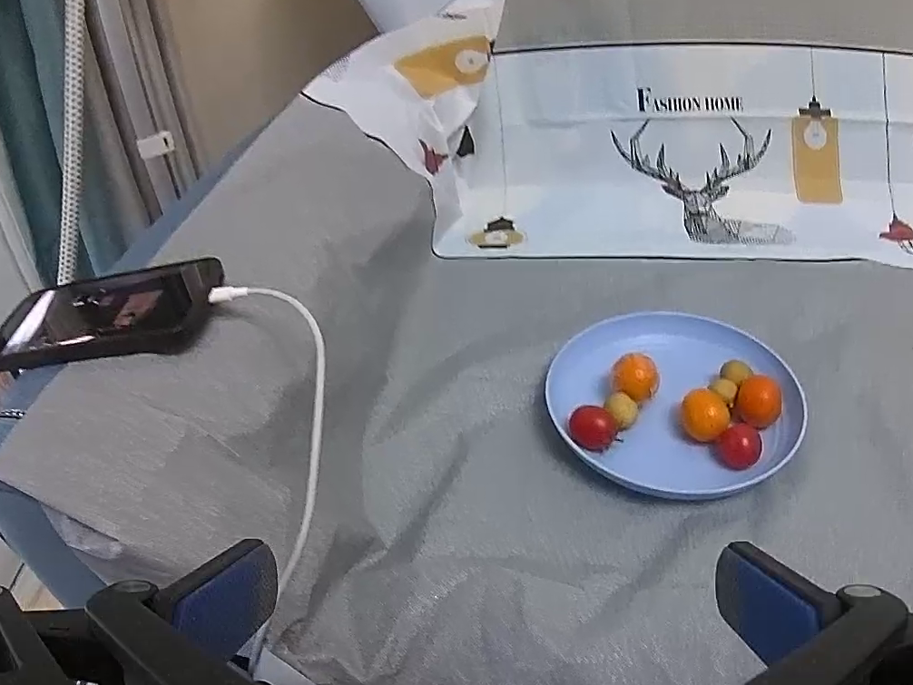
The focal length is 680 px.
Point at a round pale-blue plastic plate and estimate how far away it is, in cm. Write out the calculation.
Pixel: (653, 459)
Edges: (544, 388), (806, 423)
Apparent span = sqrt((806 - 544)**2 + (423 - 388)**2) = 264 px
Actual span ~ 19.8 cm
Depth = focal length * actual span / apparent span = 680 * 19.8 / 264 = 51.0 cm
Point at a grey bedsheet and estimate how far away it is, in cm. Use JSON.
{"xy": [472, 582], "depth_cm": 38.8}
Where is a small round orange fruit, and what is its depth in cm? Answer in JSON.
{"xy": [703, 410], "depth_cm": 46.2}
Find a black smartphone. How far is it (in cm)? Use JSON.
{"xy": [154, 308], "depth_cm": 34.4}
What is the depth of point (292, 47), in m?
0.918
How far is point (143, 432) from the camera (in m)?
0.297
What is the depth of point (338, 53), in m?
0.916
